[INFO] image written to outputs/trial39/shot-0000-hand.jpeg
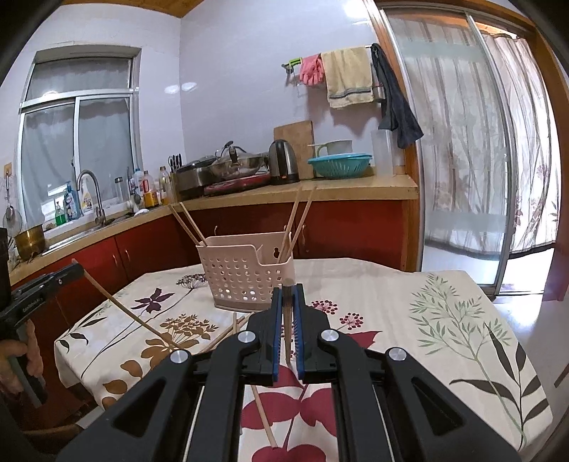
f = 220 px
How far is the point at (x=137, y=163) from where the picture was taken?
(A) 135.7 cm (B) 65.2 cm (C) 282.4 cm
A
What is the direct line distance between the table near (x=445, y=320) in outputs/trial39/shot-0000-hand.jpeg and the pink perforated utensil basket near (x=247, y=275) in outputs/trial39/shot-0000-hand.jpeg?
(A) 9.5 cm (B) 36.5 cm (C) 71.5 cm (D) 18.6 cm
B
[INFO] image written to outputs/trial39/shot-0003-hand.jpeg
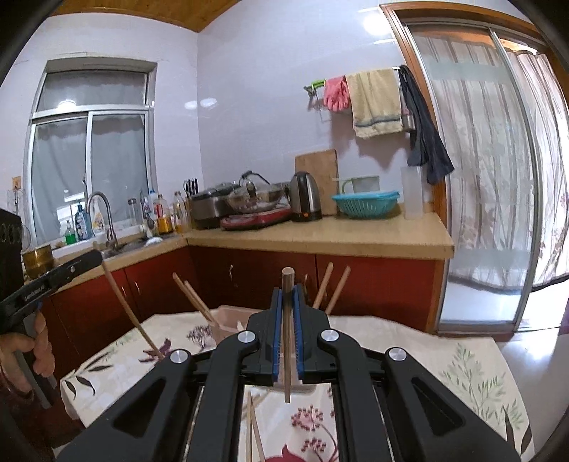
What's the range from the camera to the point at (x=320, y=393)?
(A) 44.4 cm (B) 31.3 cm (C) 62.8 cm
B
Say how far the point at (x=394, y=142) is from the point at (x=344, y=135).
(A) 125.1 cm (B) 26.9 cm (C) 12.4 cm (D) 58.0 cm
B
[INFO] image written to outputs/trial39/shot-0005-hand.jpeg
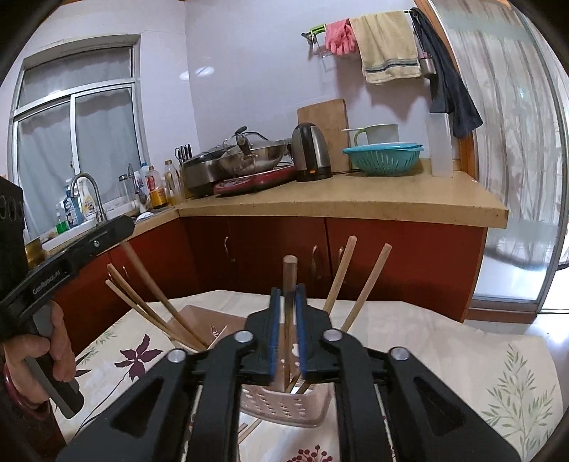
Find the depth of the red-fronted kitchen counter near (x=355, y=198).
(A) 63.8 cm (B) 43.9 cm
B
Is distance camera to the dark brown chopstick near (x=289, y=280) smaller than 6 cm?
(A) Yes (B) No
B
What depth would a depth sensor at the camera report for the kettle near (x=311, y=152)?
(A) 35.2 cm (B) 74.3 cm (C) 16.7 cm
B
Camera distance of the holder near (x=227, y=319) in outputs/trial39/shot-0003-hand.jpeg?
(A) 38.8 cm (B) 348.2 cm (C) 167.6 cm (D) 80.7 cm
A
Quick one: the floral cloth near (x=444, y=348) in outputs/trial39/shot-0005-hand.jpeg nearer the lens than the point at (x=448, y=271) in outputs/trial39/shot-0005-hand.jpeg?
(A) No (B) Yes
B
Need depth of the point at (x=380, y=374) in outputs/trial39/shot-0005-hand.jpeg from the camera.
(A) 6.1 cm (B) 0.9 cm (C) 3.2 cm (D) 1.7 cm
A
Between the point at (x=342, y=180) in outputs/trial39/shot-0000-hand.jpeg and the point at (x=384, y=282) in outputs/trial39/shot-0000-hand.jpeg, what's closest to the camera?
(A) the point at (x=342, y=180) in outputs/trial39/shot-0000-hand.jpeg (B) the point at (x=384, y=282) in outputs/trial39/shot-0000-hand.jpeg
B
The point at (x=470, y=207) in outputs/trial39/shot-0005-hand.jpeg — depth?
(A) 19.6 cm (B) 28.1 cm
B
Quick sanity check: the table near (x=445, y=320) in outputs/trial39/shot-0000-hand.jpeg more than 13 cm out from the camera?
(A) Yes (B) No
A
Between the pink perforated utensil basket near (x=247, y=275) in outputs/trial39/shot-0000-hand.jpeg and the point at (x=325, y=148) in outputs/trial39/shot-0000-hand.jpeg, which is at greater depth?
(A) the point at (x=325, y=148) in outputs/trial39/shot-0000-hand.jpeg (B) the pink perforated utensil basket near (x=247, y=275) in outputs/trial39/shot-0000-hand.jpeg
A
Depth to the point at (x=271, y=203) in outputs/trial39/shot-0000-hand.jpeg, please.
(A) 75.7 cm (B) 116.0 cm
A
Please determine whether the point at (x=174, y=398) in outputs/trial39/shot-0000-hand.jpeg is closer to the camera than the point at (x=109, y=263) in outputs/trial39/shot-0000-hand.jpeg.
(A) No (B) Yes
B
